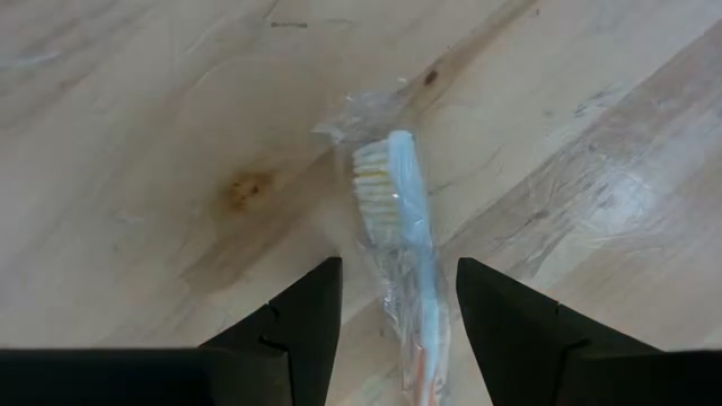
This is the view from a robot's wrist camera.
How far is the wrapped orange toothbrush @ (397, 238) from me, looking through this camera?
Looks like 0.100 m.
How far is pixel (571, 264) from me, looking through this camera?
Looks like 0.127 m.
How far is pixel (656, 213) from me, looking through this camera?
Looks like 0.127 m.
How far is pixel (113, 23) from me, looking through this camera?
Looks like 0.071 m.
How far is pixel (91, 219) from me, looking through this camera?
Looks like 0.084 m.
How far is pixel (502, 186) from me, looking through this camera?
Looks like 0.107 m.
